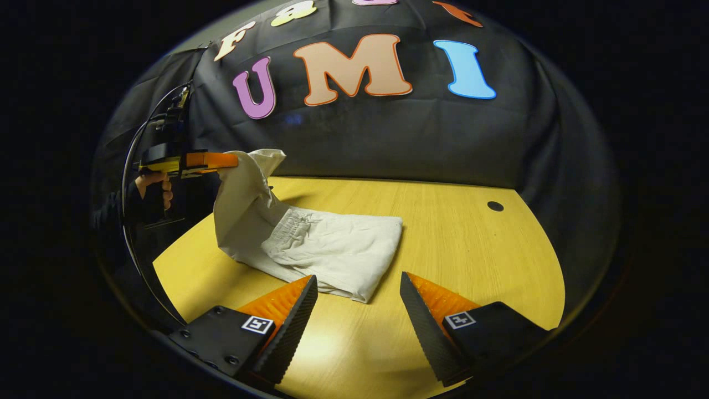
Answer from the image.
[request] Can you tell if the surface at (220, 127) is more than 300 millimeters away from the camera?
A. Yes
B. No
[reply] A
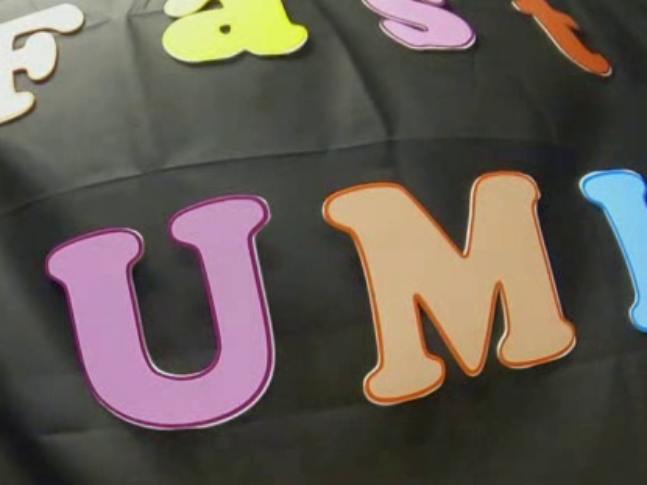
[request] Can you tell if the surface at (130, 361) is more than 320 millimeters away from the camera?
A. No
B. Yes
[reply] B
